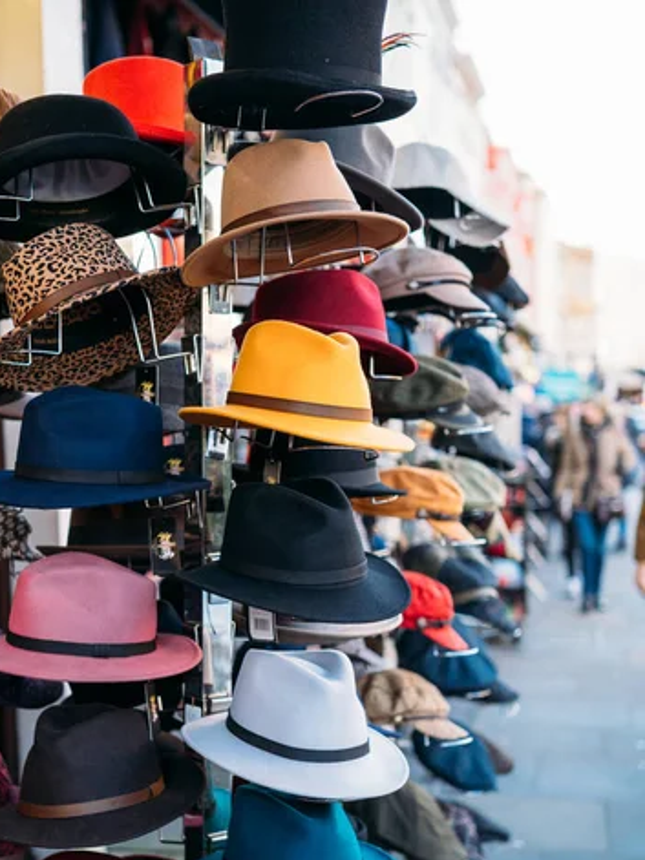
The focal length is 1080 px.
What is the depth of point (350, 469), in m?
2.627
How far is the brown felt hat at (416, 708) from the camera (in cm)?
346.5
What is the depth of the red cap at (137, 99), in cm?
268.9
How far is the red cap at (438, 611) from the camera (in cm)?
378.5
